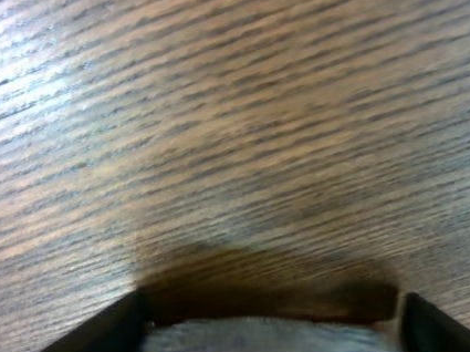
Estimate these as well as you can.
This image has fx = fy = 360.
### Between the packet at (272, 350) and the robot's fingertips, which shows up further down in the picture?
the packet at (272, 350)

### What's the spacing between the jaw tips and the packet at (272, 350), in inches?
0.4

